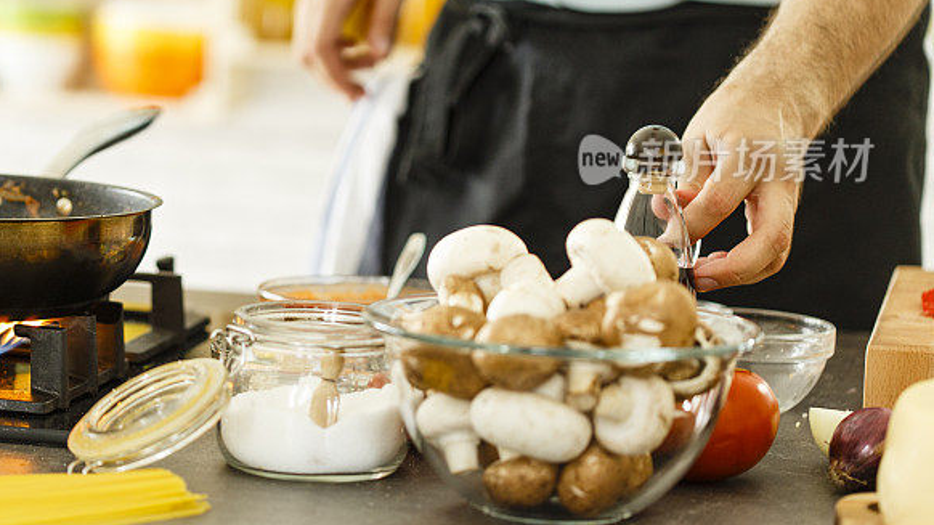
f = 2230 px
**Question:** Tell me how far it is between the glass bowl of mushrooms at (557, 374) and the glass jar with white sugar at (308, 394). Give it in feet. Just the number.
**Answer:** 0.6

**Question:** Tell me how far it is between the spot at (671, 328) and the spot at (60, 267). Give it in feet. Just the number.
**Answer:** 1.3

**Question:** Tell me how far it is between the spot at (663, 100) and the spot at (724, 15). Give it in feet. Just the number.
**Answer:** 0.3

